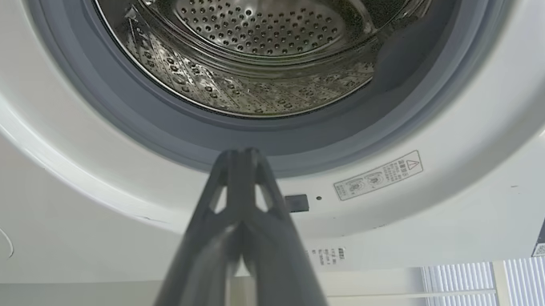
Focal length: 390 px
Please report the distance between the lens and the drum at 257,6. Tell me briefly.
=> 72.0 cm, roughly.
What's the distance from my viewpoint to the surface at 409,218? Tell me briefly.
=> Estimated at 37.4 cm.
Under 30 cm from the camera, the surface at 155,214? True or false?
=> false
